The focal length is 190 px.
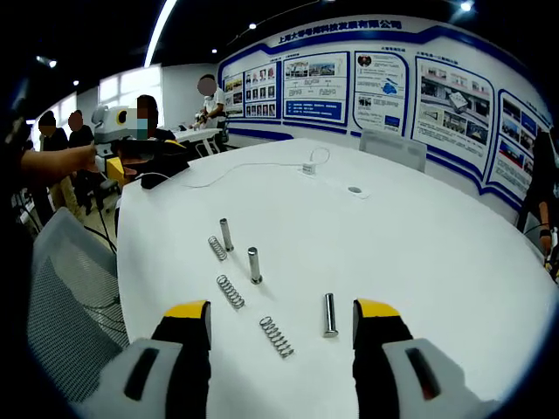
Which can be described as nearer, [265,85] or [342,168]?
[342,168]

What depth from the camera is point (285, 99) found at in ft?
8.421

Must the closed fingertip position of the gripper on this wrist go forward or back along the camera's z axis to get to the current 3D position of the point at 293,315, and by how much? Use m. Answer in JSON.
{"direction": "forward", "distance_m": 0.075}

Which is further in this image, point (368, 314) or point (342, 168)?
point (342, 168)

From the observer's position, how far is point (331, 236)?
330 mm

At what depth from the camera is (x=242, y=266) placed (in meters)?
0.267

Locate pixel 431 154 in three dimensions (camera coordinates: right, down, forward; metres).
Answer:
(1.585, -0.654, 1.411)

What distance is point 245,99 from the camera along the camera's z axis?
3234 mm

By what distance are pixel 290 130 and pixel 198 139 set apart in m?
1.517

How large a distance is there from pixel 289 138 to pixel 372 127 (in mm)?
1466

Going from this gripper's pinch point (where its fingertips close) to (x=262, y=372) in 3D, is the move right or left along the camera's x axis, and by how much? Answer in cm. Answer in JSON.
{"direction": "left", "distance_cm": 2.5}

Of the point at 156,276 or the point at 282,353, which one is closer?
the point at 282,353

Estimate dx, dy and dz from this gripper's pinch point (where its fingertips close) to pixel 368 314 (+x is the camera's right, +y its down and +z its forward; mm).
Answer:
(42, -9, -45)

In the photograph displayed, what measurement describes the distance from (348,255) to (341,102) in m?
2.341

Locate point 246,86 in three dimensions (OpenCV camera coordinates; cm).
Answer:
(-73.7, -265.3, 304.9)

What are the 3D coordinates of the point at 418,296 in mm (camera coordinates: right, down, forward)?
(205, 121, 202)

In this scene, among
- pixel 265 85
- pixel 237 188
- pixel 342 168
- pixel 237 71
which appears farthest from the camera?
pixel 237 71

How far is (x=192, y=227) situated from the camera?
34.8 cm

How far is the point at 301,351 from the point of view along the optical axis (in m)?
0.160

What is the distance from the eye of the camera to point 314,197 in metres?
0.457

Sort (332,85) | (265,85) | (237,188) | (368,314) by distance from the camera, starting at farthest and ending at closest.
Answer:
(265,85) → (332,85) → (237,188) → (368,314)

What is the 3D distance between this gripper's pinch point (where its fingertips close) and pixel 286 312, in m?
0.097

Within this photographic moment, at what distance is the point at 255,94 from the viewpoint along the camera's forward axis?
117.63 inches

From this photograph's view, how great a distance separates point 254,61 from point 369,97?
2.419 m

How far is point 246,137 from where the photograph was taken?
3.787m

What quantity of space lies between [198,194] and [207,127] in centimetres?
246.3

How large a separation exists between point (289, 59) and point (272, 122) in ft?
4.017
